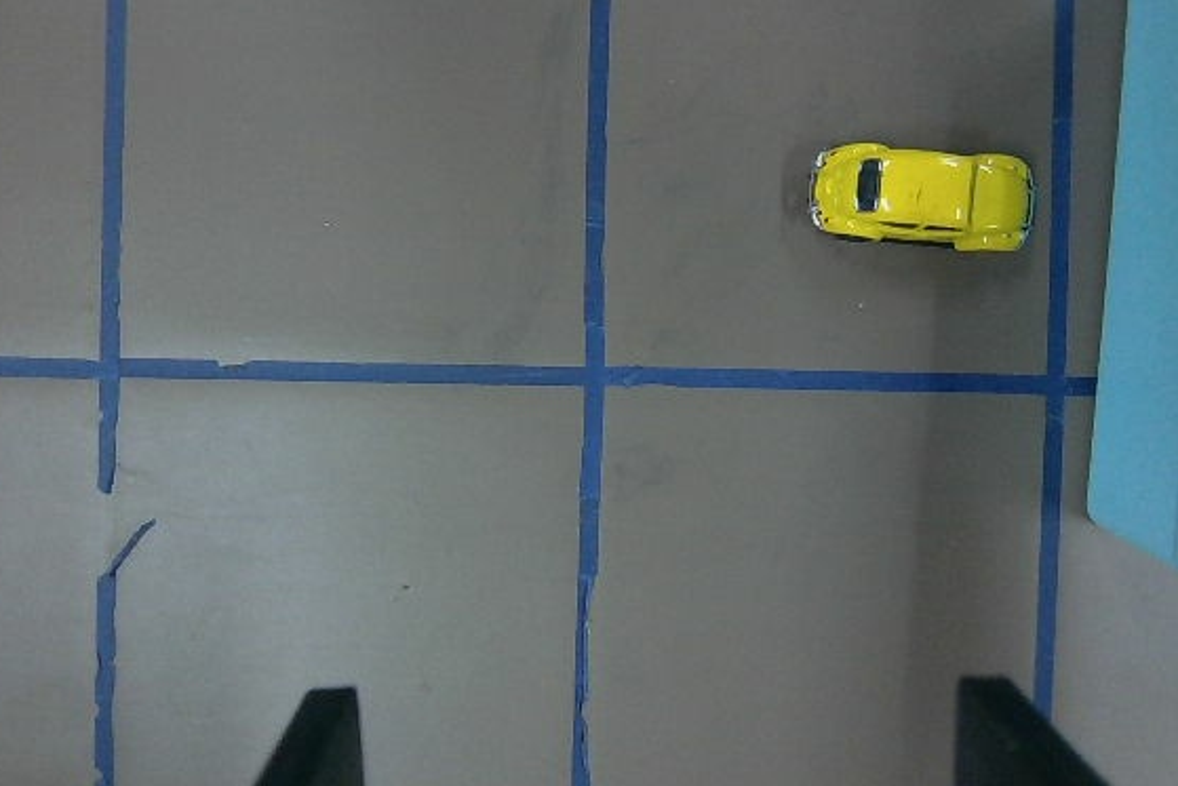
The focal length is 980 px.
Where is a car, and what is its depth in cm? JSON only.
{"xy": [873, 192], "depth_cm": 46.9}
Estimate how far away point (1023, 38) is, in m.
0.50
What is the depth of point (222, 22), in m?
0.49
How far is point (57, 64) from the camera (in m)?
0.49
